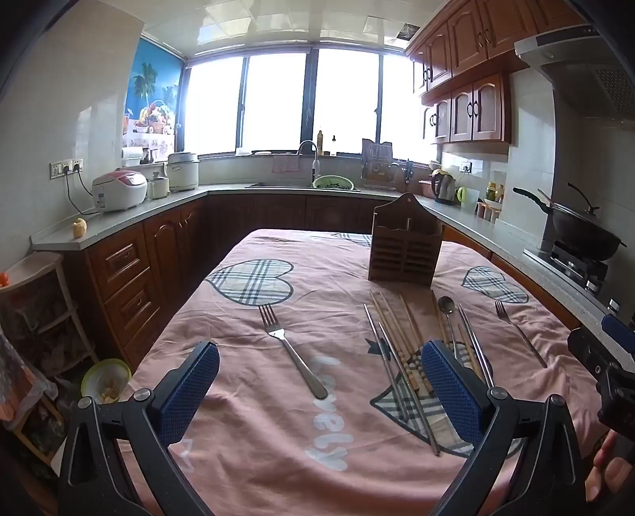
Which one's further back, point (369, 198) or point (473, 285)?
Point (369, 198).
At which pixel can you see the steel spoon, and how far away, in inches? If it isn't there, say 'absent'.
(447, 310), 15 in
Locate a pink-clothed table with one point. If it isn't there, say 'absent'.
(246, 397)
